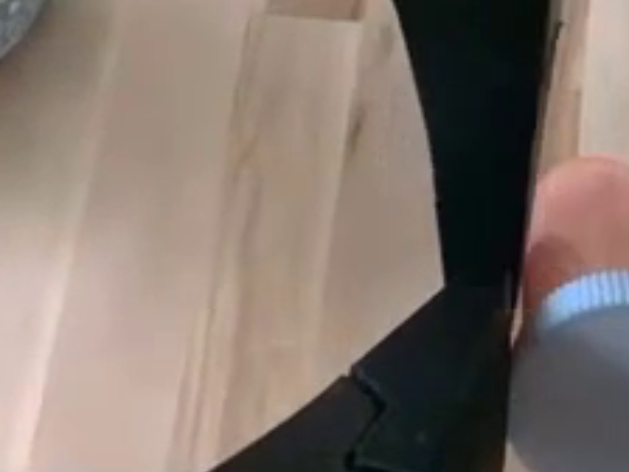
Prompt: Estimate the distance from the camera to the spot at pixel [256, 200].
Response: 35.3 centimeters

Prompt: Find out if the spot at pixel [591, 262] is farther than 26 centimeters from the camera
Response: No

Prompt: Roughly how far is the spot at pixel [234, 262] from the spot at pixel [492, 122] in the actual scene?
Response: 25.4 centimeters

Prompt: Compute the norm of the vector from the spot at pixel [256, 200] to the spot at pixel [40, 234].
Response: 7.8 centimeters

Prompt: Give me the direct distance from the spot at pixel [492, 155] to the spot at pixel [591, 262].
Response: 1.7 centimeters

